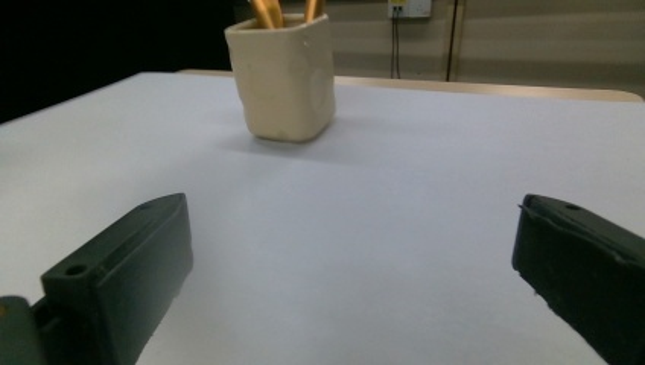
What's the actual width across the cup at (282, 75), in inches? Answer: 3.7
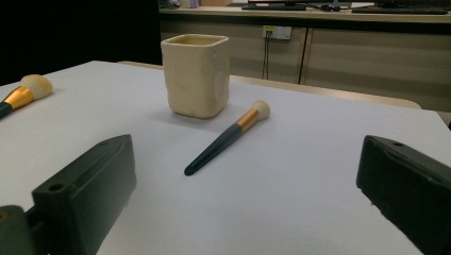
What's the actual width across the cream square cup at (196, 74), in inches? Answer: 3.8
